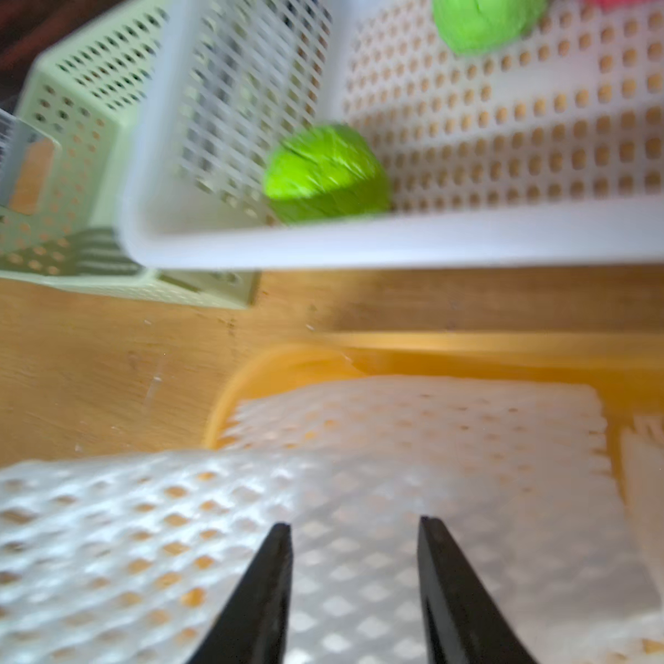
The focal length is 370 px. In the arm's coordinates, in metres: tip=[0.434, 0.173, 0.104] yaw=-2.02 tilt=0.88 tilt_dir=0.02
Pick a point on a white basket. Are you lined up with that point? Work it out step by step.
White basket: pixel (553, 153)
Where the gripper would land, going straight down: (448, 499)
Offset right in the picture ≈ 0.064 m
Offset up in the picture ≈ 0.154 m
Picture right, in the arm's axes = (cos(yaw), sin(yaw)) = (cos(-2.02), sin(-2.02)) = (-0.434, -0.901)
Picture up, in the arm's axes = (-sin(yaw), cos(yaw)) = (0.901, -0.434)
Move = offset right × picture right + offset up × picture up = 0.064 × (-0.434, -0.901) + 0.154 × (0.901, -0.434) = (0.111, -0.124) m
Goal = tip + move = (0.434, 0.173) + (0.111, -0.124) = (0.545, 0.049) m
Distance to move = √(0.111² + (-0.124)²) = 0.166 m
Lined up (within 0.02 m)? 0.166 ≥ 0.02, so no
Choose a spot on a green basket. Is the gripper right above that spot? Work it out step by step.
Green basket: pixel (43, 236)
Where the gripper would land, going straight down: (448, 499)
Offset right in the picture ≈ -0.384 m
Offset up in the picture ≈ 0.210 m
Picture right, in the arm's axes = (cos(yaw), sin(yaw)) = (cos(-2.02), sin(-2.02)) = (-0.434, -0.901)
Picture up, in the arm's axes = (-sin(yaw), cos(yaw)) = (0.901, -0.434)
Move = offset right × picture right + offset up × picture up = -0.384 × (-0.434, -0.901) + 0.210 × (0.901, -0.434) = (0.356, 0.255) m
Goal = tip + move = (0.434, 0.173) + (0.356, 0.255) = (0.790, 0.428) m
Distance to move = √(0.356² + 0.255²) = 0.438 m
Lined up (within 0.02 m)? 0.438 ≥ 0.02, so no
